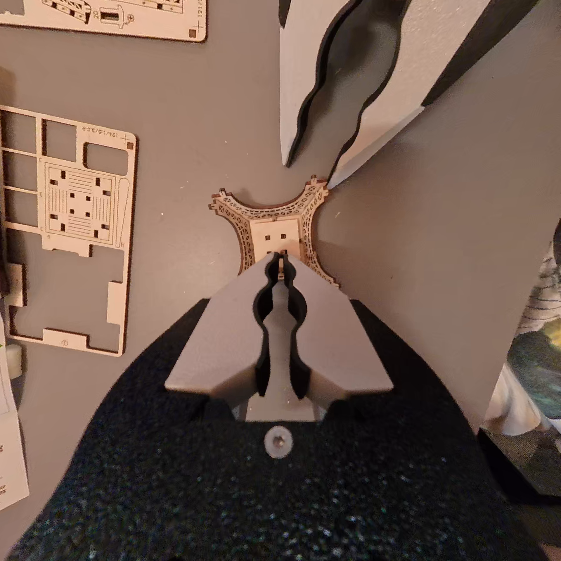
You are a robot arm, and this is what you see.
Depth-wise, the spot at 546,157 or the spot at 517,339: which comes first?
the spot at 546,157
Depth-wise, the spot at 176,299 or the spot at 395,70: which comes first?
the spot at 395,70
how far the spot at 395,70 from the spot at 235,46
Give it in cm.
10.8 centimetres
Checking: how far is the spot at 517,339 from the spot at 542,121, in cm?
16.5 centimetres
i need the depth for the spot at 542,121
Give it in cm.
15.7 centimetres
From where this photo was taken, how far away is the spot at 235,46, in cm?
14.9 centimetres
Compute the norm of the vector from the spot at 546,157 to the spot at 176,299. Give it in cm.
28.3 centimetres
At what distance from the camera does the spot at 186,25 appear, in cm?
14.4 centimetres
